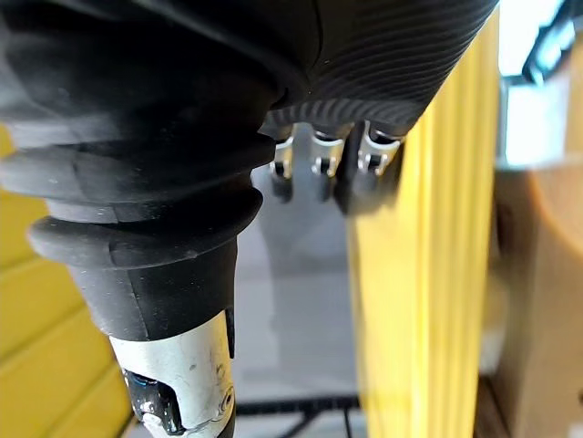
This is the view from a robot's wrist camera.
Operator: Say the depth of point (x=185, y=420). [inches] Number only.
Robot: 3.8
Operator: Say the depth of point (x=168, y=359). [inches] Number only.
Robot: 3.5
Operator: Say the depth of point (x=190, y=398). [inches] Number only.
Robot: 3.8
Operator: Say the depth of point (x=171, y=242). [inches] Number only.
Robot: 2.6
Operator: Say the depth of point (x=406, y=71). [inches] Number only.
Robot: 3.2
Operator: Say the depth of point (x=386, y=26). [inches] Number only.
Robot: 2.5
